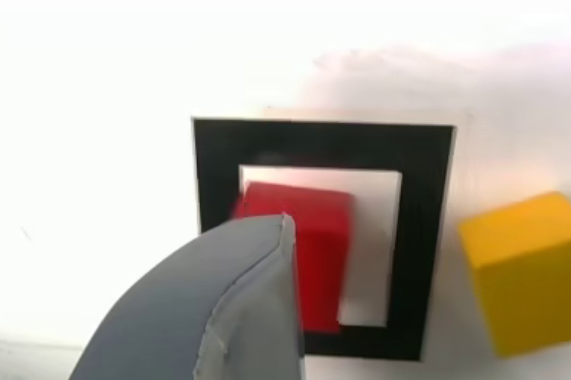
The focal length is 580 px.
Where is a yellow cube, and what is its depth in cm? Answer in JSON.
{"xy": [536, 275], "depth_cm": 19.3}
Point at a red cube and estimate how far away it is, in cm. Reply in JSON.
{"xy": [320, 235], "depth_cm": 19.2}
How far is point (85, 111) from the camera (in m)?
0.219
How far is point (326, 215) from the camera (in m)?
0.203
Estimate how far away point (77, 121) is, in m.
0.221
